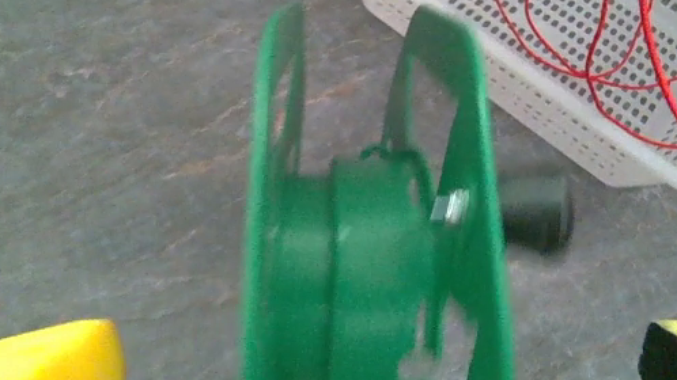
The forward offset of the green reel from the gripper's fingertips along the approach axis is 7 centimetres.
